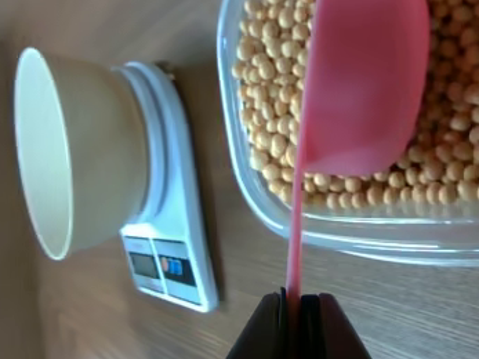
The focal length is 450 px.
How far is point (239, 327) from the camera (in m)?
0.349
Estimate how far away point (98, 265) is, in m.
0.616
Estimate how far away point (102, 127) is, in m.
0.311
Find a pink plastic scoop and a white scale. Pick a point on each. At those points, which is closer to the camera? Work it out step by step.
Pink plastic scoop: pixel (367, 55), depth ~ 12.8 cm
White scale: pixel (162, 236), depth ~ 38.8 cm
Compare the depths: 12.8 < 38.8
Answer: pink plastic scoop
